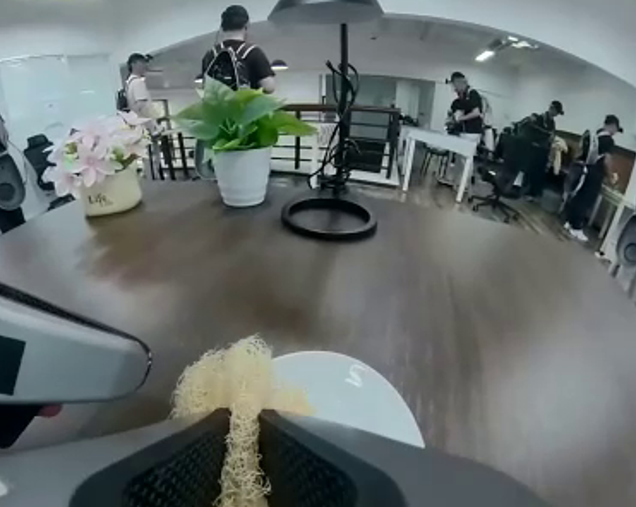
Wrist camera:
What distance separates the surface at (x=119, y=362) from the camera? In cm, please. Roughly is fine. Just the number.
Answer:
7
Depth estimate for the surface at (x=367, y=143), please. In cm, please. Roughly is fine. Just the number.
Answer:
370
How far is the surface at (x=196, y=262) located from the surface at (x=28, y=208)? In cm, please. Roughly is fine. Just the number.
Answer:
424
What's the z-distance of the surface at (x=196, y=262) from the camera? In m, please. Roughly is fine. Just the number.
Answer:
0.27
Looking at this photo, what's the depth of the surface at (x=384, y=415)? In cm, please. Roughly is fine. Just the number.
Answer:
13
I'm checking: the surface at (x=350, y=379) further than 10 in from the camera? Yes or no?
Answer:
No.
